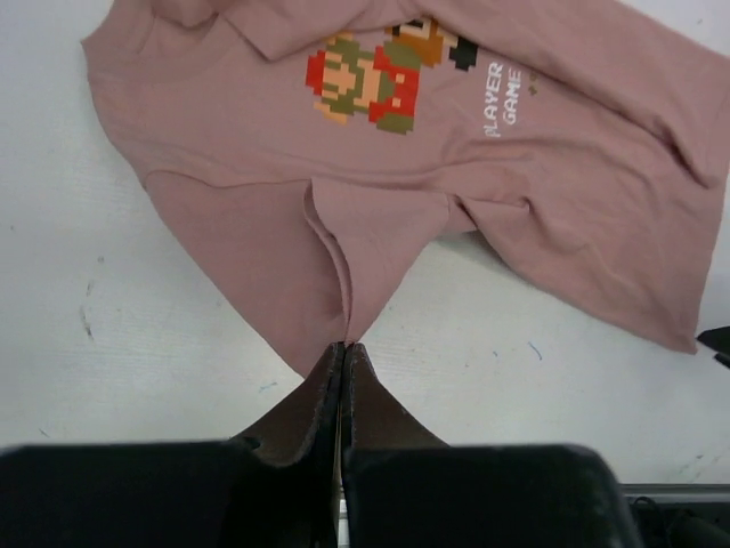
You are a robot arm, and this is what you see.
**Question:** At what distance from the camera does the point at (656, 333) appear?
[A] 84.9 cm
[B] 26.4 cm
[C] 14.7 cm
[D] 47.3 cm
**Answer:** D

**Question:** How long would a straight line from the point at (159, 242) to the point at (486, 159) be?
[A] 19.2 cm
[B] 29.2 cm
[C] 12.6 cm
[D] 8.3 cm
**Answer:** B

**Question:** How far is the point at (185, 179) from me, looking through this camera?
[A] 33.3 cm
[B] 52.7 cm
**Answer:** A

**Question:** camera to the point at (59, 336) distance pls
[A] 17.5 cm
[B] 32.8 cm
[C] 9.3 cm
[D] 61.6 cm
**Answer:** B

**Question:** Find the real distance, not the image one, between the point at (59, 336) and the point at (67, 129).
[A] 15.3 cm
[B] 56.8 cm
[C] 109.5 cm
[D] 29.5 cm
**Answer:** A

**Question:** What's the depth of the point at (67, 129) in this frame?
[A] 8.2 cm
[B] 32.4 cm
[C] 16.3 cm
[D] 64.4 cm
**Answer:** B

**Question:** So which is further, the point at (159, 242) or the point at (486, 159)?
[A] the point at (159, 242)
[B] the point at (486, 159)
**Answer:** B

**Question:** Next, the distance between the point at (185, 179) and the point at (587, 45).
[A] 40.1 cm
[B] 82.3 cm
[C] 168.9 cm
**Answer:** A

